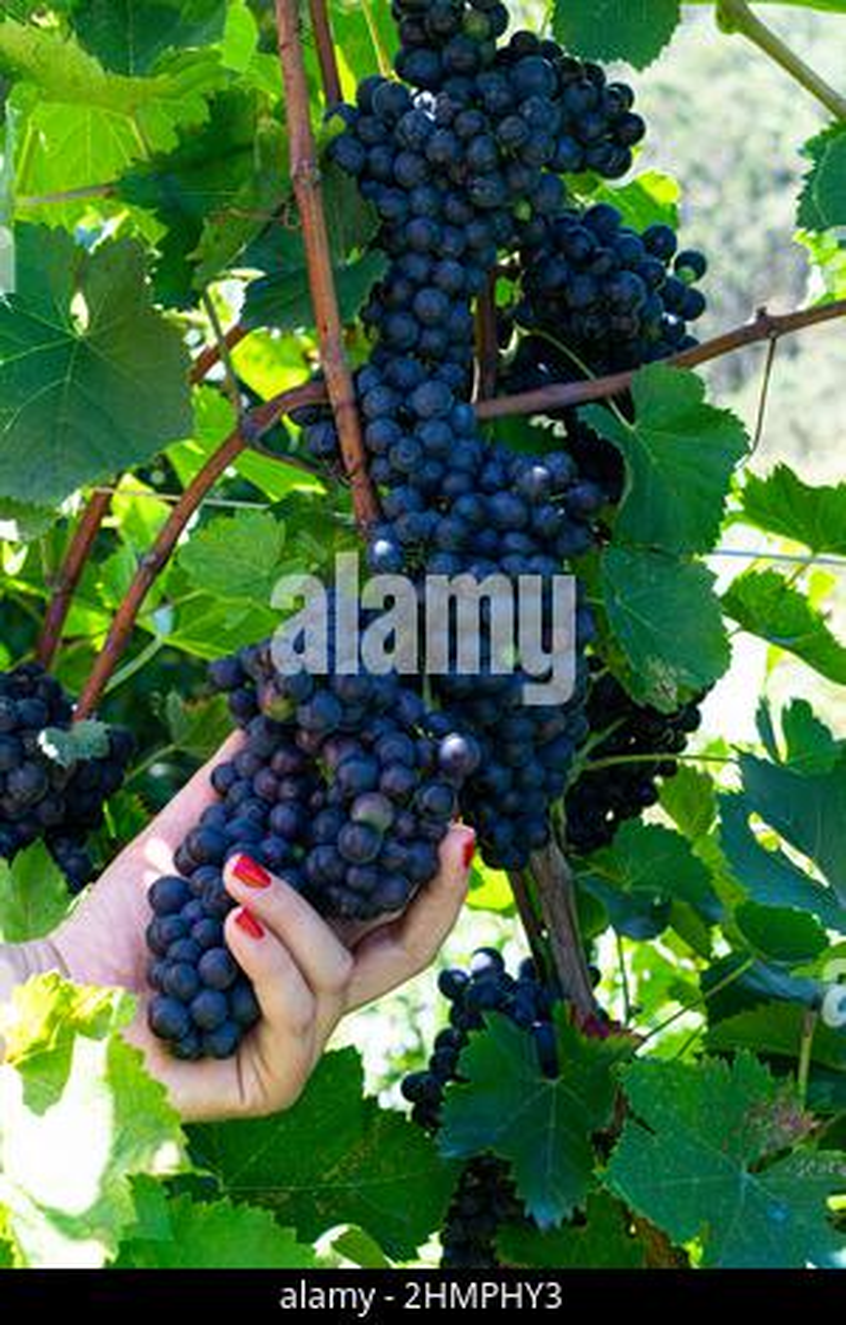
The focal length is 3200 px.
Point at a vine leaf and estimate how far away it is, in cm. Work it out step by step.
Position in the image: (334, 1162)
Edges: (193, 1129), (449, 1193)
Size in the image = √((449 - 193)² + (1193 - 1129)²) = 264 px
Real size ≈ 11.4 cm
Distance from the camera = focal length × real size / size in the image = 3200 × 11.4 / 264 = 138.2 cm
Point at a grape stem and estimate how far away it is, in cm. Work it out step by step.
Position in the image: (176, 534)
Edges: (77, 720), (305, 384)
Size in the image = √((305 - 77)² + (720 - 384)²) = 406 px
Real size ≈ 17.6 cm
Distance from the camera = focal length × real size / size in the image = 3200 × 17.6 / 406 = 138.7 cm
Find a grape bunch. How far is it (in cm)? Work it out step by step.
Position in the image: (300, 824)
Edges: (153, 1030), (404, 686)
Size in the image = √((404 - 153)² + (1030 - 686)²) = 426 px
Real size ≈ 16.3 cm
Distance from the camera = focal length × real size / size in the image = 3200 × 16.3 / 426 = 122.4 cm
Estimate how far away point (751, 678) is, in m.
1.786
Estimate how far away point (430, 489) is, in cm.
129.1
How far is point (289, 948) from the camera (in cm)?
121.3
